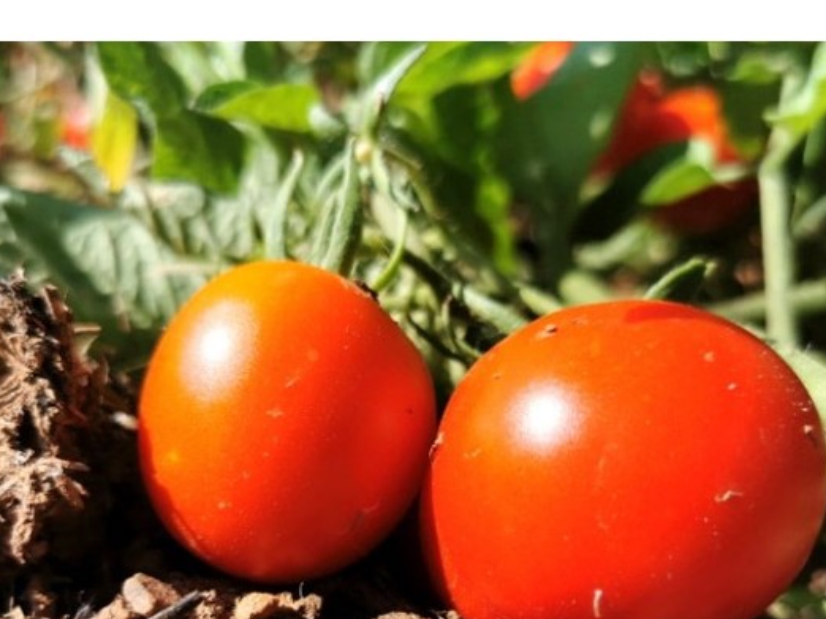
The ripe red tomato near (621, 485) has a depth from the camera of 24.3 centimeters.
